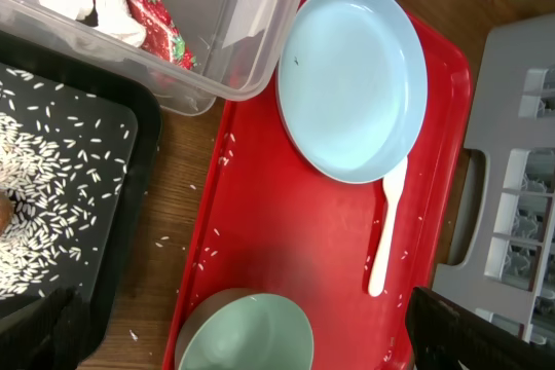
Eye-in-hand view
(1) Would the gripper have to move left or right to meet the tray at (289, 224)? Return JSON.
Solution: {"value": "right"}
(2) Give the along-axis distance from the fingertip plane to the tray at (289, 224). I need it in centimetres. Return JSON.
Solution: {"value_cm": 19.6}
